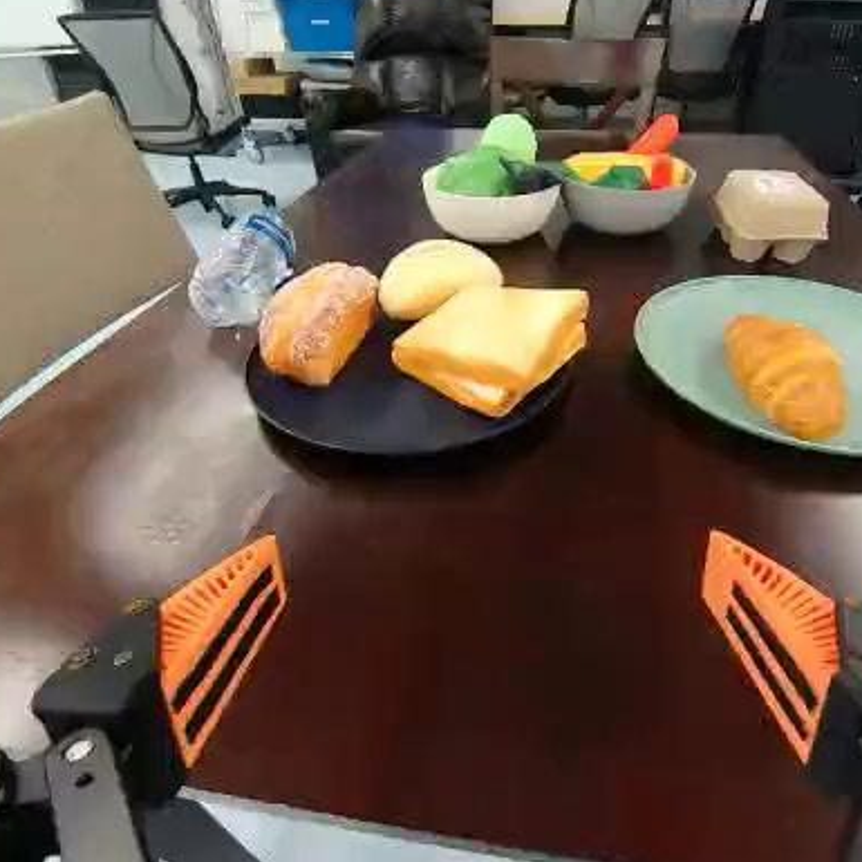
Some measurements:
Which side edge of the frame is the croissant farthest from: left or right?

left

Which side of the image is free of the croissant, right or left?

left

